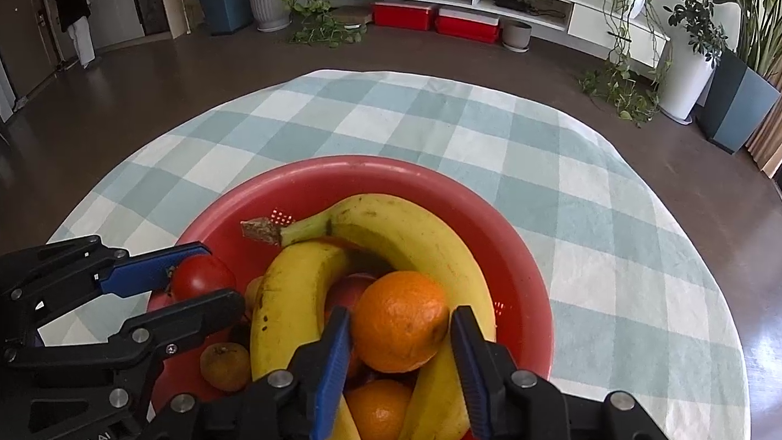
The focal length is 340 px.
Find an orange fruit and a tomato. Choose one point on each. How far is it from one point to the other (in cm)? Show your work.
Orange fruit: at (401, 316), depth ≈ 11.3 cm
Tomato: at (200, 274), depth ≈ 12.8 cm
Gap in the image plane ≈ 8.9 cm
Depth gap = 12.8 - 11.3 = 1.5 cm
Straight-line distance = √(gap in the image plane² + depth gap²) = √(8.9² + 1.5²) = 9.0 cm
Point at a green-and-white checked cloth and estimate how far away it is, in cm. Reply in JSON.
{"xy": [643, 321], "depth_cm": 18.8}
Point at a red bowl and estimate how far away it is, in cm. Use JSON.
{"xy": [297, 190], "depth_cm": 19.1}
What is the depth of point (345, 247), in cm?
18.2
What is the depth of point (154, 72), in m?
1.59
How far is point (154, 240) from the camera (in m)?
0.22
